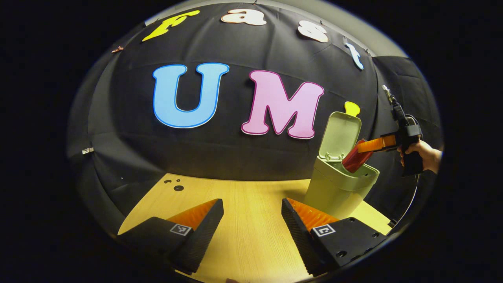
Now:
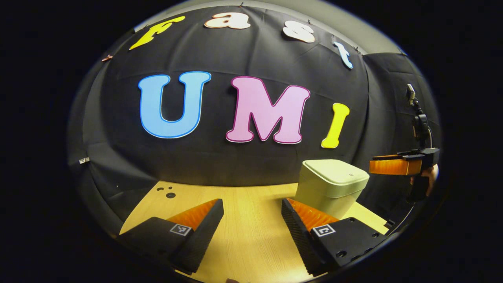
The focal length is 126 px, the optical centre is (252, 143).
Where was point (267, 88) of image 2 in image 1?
[284, 82]
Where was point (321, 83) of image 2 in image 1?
[334, 81]
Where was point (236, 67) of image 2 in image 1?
[254, 61]
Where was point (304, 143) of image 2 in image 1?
[316, 139]
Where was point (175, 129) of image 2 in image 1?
[190, 119]
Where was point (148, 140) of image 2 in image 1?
[159, 130]
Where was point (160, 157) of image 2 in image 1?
[171, 148]
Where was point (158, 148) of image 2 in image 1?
[169, 139]
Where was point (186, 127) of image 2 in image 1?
[201, 117]
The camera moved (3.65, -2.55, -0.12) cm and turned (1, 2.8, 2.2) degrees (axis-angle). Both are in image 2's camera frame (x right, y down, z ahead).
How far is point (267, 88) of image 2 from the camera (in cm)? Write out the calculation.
Same point in image 1: (284, 82)
Lens distortion: too large to triangulate
Depth ~ 47.3 cm
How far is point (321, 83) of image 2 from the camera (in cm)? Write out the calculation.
Same point in image 1: (334, 81)
Lens distortion: too large to triangulate
Depth ~ 52.1 cm
